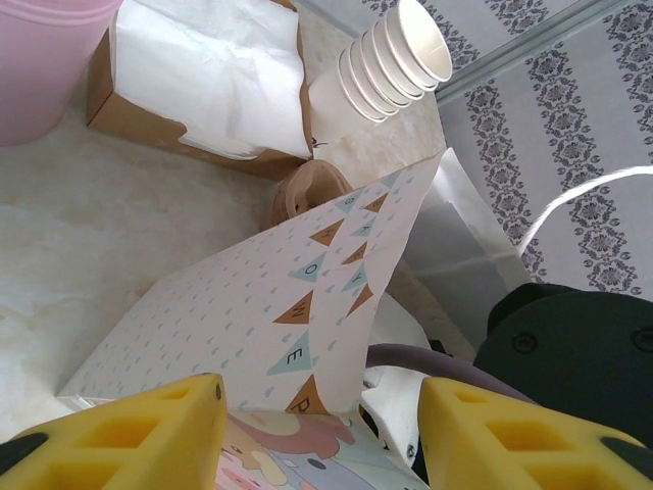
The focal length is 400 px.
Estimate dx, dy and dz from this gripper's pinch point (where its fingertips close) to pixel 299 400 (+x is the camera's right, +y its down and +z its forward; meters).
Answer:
(-0.006, 0.007, 0.015)

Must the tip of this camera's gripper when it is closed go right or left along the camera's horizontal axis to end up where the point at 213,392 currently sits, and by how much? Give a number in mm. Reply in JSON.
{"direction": "left", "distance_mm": 23}

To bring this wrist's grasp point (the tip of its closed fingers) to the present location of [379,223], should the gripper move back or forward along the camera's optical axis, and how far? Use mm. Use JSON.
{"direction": "forward", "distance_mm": 58}

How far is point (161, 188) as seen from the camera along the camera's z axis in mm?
361

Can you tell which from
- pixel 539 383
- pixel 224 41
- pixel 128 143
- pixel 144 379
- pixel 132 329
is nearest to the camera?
pixel 539 383

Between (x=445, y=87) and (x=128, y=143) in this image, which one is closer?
(x=128, y=143)

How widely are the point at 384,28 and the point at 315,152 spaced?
0.617 feet

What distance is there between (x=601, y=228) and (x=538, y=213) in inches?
4.27

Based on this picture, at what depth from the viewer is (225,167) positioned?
0.417 m

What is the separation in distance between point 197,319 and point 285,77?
0.328 m

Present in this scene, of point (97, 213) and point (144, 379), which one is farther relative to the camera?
point (97, 213)

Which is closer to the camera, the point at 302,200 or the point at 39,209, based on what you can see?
the point at 39,209

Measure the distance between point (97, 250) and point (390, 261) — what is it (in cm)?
26.6

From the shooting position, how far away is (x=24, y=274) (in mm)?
272

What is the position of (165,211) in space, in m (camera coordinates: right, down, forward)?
(-0.137, -0.033, 0.357)

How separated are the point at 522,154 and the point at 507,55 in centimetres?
20.6

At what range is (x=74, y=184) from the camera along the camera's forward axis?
12.18 inches

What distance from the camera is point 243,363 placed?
0.462ft

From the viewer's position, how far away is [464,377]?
10.3 centimetres

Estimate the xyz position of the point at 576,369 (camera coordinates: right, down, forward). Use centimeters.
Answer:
(6.6, 3.1, 10.1)

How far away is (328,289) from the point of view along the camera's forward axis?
14.1 cm

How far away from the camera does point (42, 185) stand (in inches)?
11.54

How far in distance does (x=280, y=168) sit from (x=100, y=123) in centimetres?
17.7

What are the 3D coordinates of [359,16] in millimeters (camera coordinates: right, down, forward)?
(68, -396, 682)

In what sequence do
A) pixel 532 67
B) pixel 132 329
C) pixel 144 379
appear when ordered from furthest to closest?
1. pixel 532 67
2. pixel 132 329
3. pixel 144 379

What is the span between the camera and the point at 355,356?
107mm

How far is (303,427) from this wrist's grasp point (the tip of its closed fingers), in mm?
25
